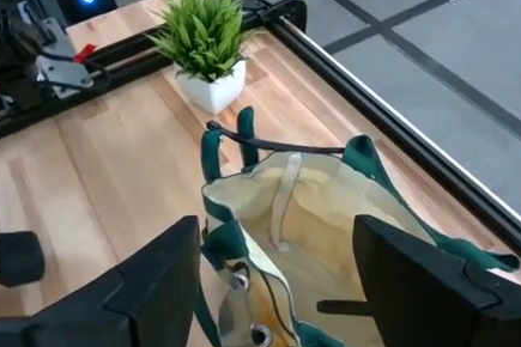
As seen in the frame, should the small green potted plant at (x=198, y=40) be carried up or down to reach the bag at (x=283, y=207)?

Down

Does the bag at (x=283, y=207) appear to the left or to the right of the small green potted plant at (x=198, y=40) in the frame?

Right

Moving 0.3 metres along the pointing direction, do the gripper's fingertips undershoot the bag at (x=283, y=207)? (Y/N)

N

